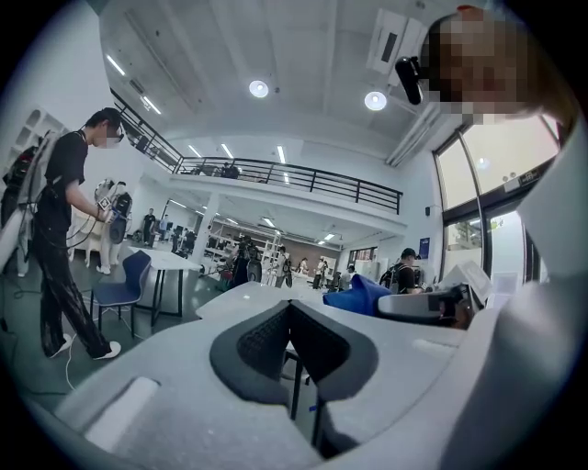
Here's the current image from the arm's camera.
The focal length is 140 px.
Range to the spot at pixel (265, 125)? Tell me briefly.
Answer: 391 cm.
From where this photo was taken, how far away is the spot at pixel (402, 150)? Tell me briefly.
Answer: Approximately 303 cm.
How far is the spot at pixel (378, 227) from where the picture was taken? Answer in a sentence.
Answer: The camera is 331 cm from the spot at pixel (378, 227).
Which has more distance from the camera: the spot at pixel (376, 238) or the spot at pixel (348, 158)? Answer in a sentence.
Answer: It's the spot at pixel (376, 238).
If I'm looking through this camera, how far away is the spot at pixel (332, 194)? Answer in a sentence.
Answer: It's 369 cm away.
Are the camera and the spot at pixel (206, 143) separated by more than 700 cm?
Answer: No
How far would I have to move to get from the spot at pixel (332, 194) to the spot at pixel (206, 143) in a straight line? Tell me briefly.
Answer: Somewhere around 529 cm.
